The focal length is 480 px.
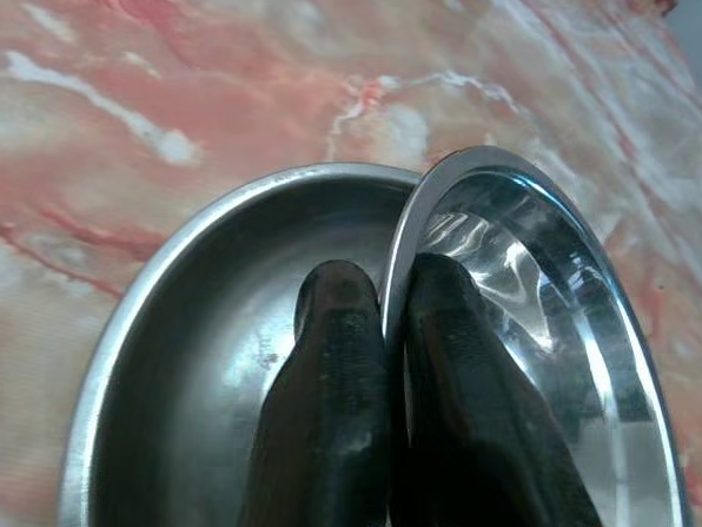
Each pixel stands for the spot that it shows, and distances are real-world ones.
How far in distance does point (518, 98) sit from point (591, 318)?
0.197m

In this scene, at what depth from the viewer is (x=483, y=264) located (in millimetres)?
170

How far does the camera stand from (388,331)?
8.1cm

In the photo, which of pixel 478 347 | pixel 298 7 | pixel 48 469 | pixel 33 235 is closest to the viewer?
pixel 478 347

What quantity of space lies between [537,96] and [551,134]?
40 mm

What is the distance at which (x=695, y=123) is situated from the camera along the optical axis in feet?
1.534

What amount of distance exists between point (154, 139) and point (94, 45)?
0.050m

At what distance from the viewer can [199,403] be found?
0.427ft

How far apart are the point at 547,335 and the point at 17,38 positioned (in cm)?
22.8

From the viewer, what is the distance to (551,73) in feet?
1.235

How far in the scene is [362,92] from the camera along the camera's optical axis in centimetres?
25.1

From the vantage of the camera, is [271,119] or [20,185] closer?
[20,185]

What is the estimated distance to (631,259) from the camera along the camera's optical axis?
290 mm

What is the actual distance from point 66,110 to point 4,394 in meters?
0.101

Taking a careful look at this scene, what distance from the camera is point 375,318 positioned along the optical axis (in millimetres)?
76

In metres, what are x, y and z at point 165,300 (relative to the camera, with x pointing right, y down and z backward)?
(-0.048, 0.009, -0.123)

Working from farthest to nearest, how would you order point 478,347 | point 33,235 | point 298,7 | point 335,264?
point 298,7 > point 33,235 > point 335,264 > point 478,347

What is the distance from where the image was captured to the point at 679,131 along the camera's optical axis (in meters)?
0.437

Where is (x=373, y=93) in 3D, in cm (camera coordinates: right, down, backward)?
(1.2, -9.1, -25.5)

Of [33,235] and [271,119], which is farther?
[271,119]

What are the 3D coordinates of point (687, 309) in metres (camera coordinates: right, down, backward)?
(0.204, 0.028, -0.290)

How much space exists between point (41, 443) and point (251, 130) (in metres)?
0.137

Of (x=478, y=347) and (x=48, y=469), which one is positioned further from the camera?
(x=48, y=469)
